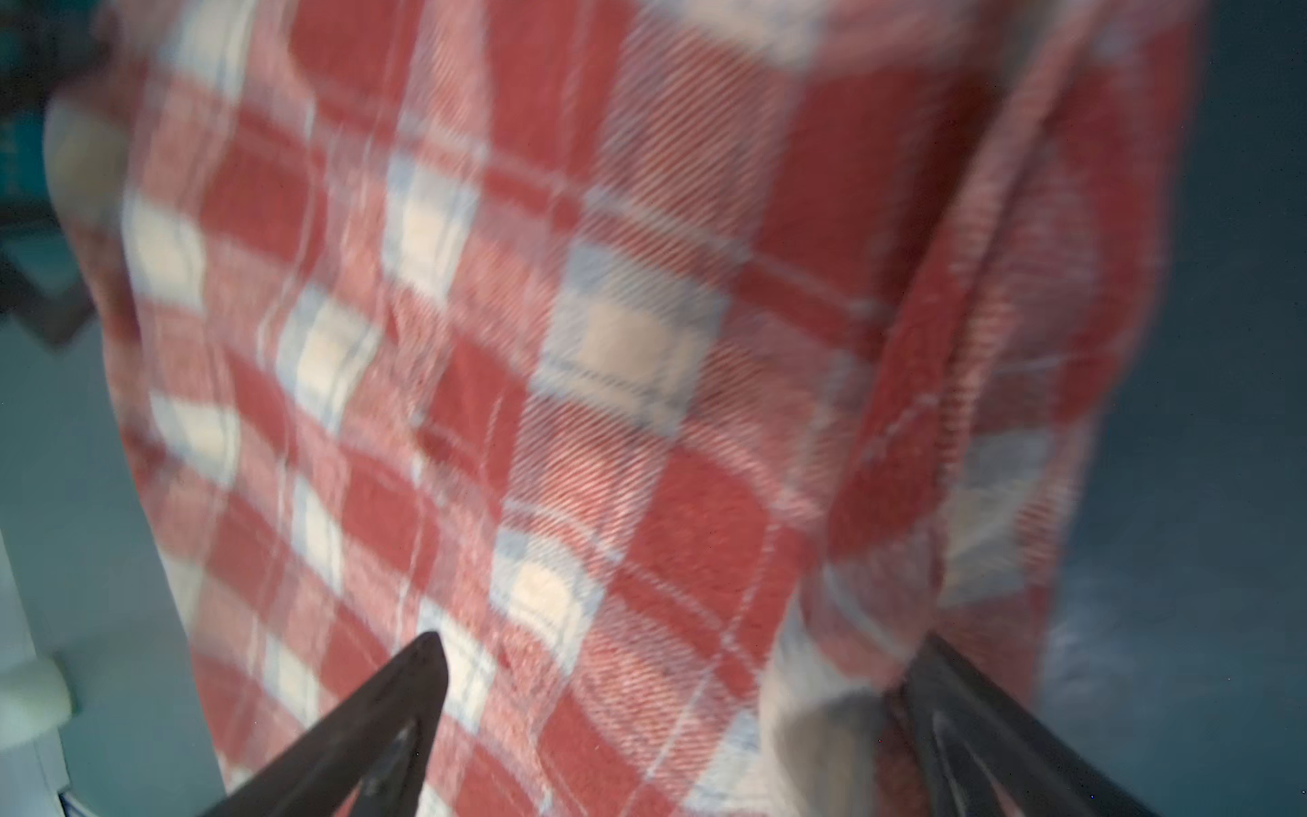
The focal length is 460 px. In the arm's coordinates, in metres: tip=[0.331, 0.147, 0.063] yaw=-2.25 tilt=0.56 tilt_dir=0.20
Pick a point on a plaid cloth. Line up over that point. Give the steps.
Plaid cloth: at (623, 325)
Spot straight below the gripper: (706, 592)
Gap right in the picture ≈ -0.019 m
Gap up in the picture ≈ 0.065 m
Picture right, in the arm's axes = (cos(yaw), sin(yaw)) = (cos(-2.25), sin(-2.25)) = (-0.628, -0.778)
Picture up, in the arm's axes = (-sin(yaw), cos(yaw)) = (0.778, -0.628)
Move = gap right × picture right + gap up × picture up = -0.019 × (-0.628, -0.778) + 0.065 × (0.778, -0.628) = (0.063, -0.026) m
Target = tip + move = (0.331, 0.147) + (0.063, -0.026) = (0.394, 0.121) m
Length of the move = √(0.063² + (-0.026)²) = 0.068 m
Lined up to begin with (within 0.02 m)? 0.068 ≥ 0.02, so no
